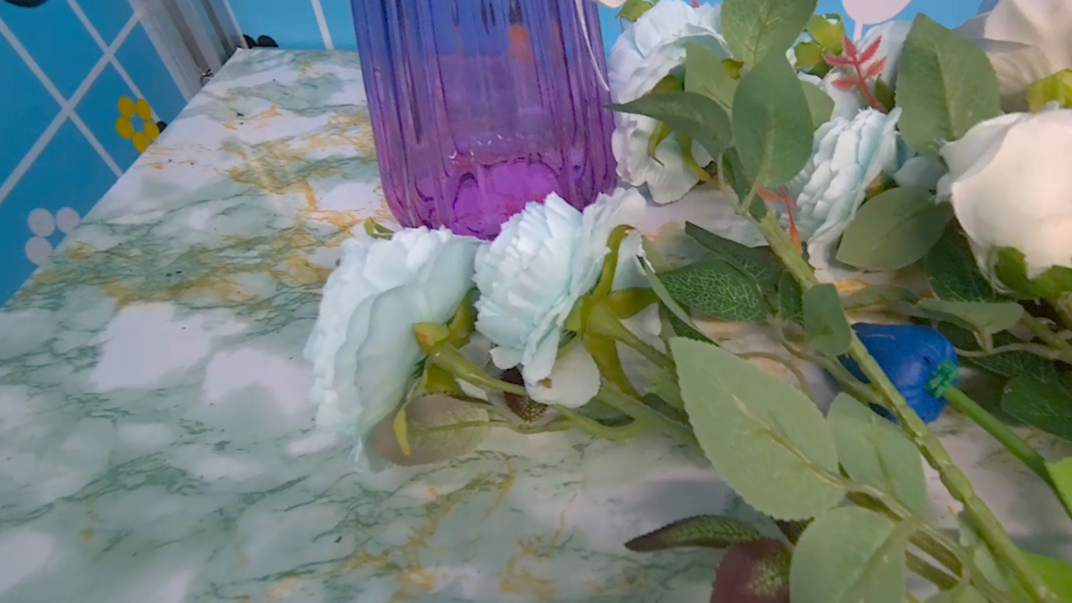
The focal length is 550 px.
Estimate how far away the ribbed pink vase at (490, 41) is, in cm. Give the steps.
True size: about 8.8 cm
Endpoints: (362, 60), (598, 26)
Size in pixels = sqrt((598 - 362)^2 + (60 - 26)^2) = 238 px
Distance = focal length * true size / size in pixels = 550 * 8.8 / 238 = 20.3 cm
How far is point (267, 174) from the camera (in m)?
0.29
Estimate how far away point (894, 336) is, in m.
0.19
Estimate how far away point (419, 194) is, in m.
0.23
